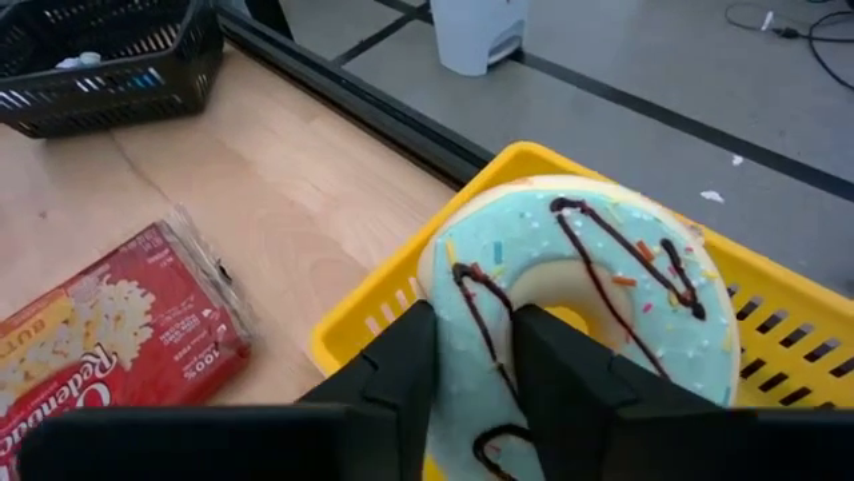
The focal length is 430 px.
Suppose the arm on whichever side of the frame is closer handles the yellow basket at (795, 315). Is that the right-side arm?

yes

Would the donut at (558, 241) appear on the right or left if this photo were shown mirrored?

left

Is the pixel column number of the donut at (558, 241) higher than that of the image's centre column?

yes

